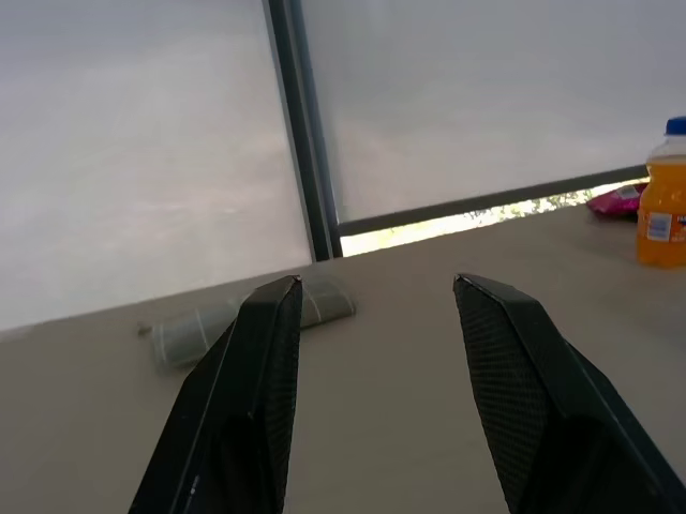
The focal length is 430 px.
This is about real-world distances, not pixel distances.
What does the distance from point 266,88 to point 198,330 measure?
1.533 feet

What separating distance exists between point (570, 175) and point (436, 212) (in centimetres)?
29.2

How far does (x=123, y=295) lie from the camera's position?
750mm

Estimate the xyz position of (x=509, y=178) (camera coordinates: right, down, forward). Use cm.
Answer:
(33.0, -16.1, 82.9)

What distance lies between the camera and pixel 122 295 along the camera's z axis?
75.0 centimetres

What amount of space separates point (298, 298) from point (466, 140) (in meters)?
0.77

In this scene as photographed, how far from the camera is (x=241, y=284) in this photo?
0.60m

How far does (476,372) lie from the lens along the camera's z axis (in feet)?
0.29

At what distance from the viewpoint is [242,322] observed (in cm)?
7.4

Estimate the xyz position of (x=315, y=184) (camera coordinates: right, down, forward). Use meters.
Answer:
(-0.048, -0.136, 0.769)

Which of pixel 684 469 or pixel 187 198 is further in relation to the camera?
pixel 187 198

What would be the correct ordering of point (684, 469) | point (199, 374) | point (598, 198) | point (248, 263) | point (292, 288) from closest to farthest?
point (199, 374) → point (292, 288) → point (684, 469) → point (598, 198) → point (248, 263)

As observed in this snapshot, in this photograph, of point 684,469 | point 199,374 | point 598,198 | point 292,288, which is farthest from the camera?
point 598,198

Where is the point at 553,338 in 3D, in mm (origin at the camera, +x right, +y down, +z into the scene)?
(34, 13, 68)

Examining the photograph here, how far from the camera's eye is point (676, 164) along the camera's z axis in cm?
41.7

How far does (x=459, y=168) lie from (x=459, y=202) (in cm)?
6.6

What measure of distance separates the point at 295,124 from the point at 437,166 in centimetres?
27.6

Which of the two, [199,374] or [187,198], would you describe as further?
[187,198]

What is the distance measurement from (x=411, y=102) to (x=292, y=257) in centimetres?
35.8

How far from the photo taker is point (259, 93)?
0.71 meters

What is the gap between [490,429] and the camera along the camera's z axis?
8.1 cm

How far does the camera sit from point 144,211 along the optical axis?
70.8cm
